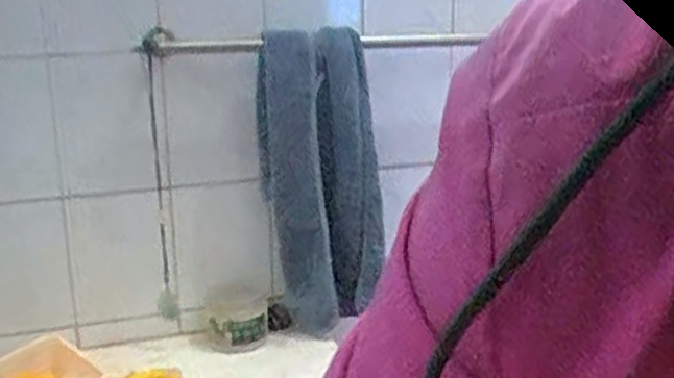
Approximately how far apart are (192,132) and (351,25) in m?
0.308

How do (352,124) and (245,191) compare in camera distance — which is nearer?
(352,124)

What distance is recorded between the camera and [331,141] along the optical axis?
3.486 ft

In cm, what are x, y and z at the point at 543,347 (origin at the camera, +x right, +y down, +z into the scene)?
(5.7, 4.4, 20.3)

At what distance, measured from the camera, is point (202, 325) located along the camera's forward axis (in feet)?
3.795

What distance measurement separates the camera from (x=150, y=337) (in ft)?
3.651

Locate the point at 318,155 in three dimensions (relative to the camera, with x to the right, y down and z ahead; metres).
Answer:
(-0.026, -0.048, 1.059)

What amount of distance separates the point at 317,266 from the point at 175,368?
0.251 m

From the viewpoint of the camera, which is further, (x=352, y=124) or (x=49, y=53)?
(x=352, y=124)

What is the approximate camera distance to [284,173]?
41.45 inches

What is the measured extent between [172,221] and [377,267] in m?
0.315

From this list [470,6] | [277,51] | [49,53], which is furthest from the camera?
[470,6]

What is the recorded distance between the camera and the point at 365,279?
1.131m

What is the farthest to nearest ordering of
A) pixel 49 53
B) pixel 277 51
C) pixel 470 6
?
pixel 470 6, pixel 277 51, pixel 49 53

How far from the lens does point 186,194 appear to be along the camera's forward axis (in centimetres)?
108.7

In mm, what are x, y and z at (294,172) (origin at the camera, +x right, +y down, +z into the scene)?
(-60, -24, 1057)

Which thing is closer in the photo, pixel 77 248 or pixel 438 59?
pixel 77 248

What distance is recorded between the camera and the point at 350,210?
109.4 centimetres

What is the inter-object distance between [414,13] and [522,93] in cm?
94.7

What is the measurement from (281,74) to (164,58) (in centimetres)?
16.0

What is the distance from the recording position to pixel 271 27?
1.059 meters

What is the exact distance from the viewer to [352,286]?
3.694 ft

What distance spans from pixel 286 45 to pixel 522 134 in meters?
0.880
